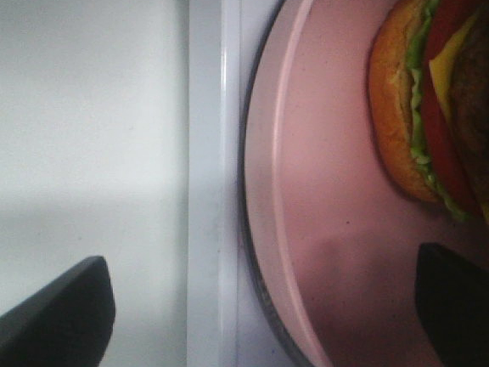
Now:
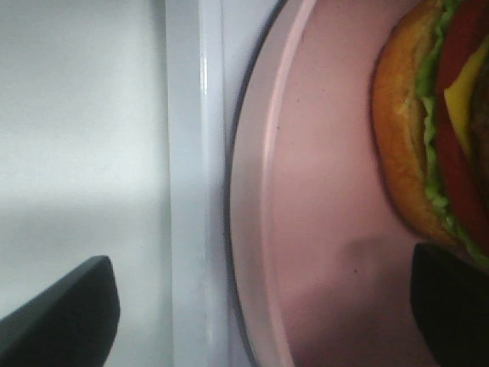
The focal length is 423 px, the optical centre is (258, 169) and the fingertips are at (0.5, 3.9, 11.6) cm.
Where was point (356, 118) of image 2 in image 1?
[355, 89]
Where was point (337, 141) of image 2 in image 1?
[336, 108]
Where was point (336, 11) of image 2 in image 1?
out of view
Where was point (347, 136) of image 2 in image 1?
[345, 104]
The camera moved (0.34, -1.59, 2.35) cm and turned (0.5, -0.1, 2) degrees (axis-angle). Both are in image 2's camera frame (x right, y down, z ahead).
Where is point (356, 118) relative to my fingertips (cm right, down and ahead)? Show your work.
Same point in image 1: (355, 89)
Lens distortion: small
Corrected for the turn = (355, 89) rotated by (-0.5, 0.1, -2) degrees = (353, 89)
Parallax in y = 89 - 118 = -29 px
Pixels from centre = 89 - 169 = -80 px
Depth = (focal length × move down - pixels from centre × move ahead) / parallax = (423 × (-1.59) - (-80) × 2.35) / (-29) = (-672.57 - (-188)) / (-29) = -484.57 / (-29) = 16.7 cm
Right of the camera = (x - centre x) × depth / focal length = (356 - 258) × 16.7 / 423 = 3.9 cm
Down from the camera = (y - centre y) × depth / focal length = (118 - 169) × 16.7 / 423 = -2.0 cm
Offset = (right, down, depth) - fingertips = (3.9, -2.0, 16.7) - (0.5, 3.9, 11.6) = (3.4, -5.9, 5.1) cm
Is that point where the fingertips would close? no
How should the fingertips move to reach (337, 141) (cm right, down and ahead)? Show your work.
Same point in image 1: (336, 108)
Lens distortion: small
Corrected for the turn = (336, 108) rotated by (-0.5, 0.1, -2) degrees = (335, 109)
Parallax in y = 109 - 141 = -32 px
Pixels from centre = 109 - 169 = -60 px
Depth = (focal length × move down - pixels from centre × move ahead) / parallax = (423 × (-1.59) - (-60) × 2.35) / (-32) = (-672.57 - (-141)) / (-32) = -531.57 / (-32) = 16.6 cm
Right of the camera = (x - centre x) × depth / focal length = (337 - 258) × 16.6 / 423 = 3.1 cm
Down from the camera = (y - centre y) × depth / focal length = (141 - 169) × 16.6 / 423 = -1.1 cm
Offset = (right, down, depth) - fingertips = (3.1, -1.1, 16.6) - (0.5, 3.9, 11.6) = (2.6, -5.0, 5.0) cm
Is that point where the fingertips would close? no
